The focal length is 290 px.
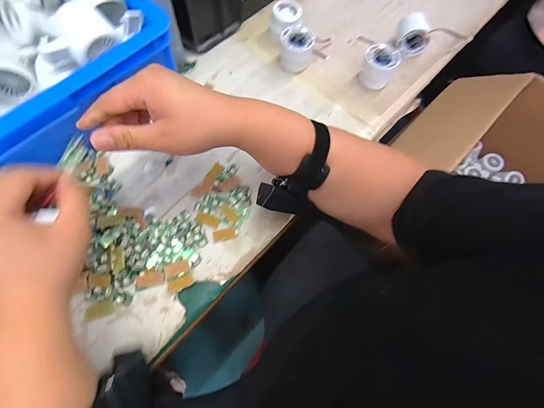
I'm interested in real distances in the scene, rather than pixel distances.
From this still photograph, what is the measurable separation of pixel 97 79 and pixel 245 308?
2.953ft

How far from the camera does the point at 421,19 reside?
19.80 inches

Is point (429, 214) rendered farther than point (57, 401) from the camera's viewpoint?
Yes

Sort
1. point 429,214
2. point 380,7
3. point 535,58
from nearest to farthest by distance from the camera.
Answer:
point 429,214 < point 380,7 < point 535,58

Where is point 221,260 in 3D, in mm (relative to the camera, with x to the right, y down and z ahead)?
(-65, 72, 371)

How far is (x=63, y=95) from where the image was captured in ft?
1.026

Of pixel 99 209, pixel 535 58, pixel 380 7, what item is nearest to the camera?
pixel 99 209

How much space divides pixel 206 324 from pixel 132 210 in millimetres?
736

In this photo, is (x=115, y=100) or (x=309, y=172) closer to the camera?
(x=115, y=100)

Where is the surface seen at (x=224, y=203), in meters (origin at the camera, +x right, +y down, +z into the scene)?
(-0.065, 0.000, 0.396)

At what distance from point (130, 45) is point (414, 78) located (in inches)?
17.35

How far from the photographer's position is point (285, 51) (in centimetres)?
46.0

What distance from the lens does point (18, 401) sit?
21.8 cm

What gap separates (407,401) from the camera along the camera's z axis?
8.79 inches

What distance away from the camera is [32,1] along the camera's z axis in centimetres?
31.4

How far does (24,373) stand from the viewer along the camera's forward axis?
0.219 meters

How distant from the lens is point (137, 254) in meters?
0.355

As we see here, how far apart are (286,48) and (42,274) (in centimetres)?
42.9

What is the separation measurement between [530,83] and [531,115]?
11.1cm

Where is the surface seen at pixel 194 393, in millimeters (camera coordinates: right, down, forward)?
(-249, 606, 924)

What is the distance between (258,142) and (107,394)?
0.928 feet

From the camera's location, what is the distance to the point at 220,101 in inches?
11.00

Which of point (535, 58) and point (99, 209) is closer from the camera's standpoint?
point (99, 209)
